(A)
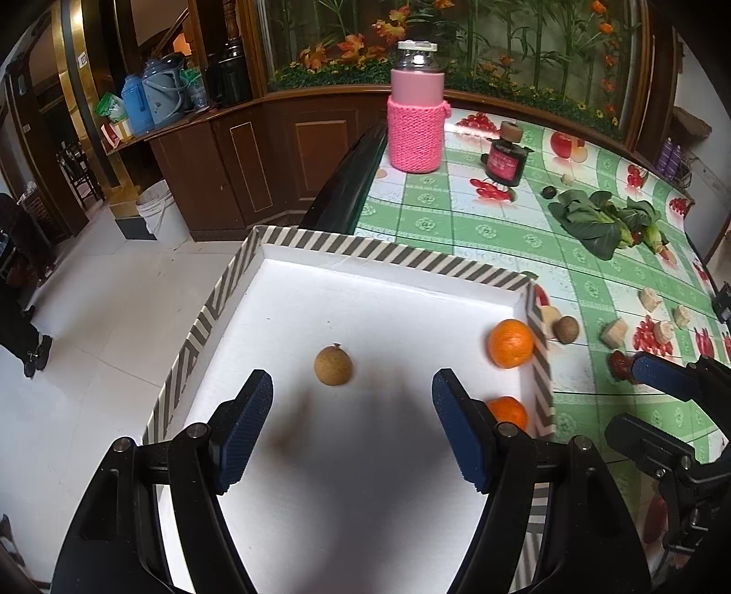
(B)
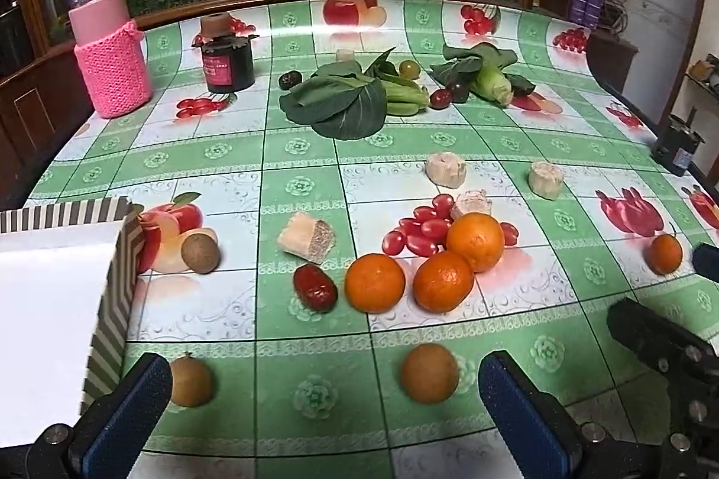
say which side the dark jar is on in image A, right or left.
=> right
